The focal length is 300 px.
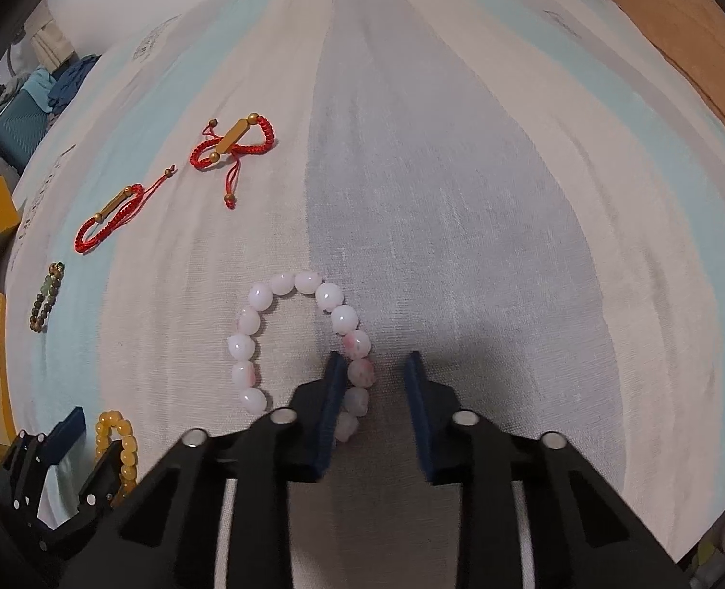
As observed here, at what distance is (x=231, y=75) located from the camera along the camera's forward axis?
24.5 centimetres

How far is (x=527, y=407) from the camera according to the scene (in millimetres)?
108

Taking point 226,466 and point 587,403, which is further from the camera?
point 587,403

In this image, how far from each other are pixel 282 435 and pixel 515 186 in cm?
16.6

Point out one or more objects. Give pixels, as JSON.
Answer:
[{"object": "yellow bracelet", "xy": [117, 437]}, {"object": "pink-white bead bracelet", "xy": [249, 346]}]

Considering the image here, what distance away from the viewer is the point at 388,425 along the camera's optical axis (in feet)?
0.370

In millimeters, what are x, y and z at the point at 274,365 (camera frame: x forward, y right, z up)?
(123, -39, -31)

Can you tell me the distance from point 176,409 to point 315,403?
0.092 m

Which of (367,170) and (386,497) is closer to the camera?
(386,497)

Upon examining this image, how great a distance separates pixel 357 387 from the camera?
0.114 m

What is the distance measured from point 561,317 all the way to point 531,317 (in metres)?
0.017

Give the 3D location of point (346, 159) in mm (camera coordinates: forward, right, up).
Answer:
(162, -10, 80)

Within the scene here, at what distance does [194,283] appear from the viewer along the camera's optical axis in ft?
0.464

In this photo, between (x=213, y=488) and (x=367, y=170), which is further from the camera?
(x=367, y=170)

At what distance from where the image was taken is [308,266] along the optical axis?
0.452ft

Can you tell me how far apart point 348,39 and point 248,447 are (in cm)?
38.9

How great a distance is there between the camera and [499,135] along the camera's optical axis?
0.533 feet

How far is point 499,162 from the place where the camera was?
153 millimetres
